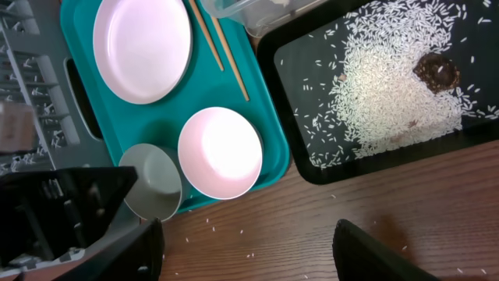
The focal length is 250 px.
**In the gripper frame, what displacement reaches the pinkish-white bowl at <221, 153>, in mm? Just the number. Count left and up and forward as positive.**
40, -100, 254

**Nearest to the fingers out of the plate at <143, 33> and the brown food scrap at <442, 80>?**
brown food scrap

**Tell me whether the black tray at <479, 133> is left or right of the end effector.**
right

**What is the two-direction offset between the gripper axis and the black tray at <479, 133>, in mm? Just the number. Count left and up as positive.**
-235, -29

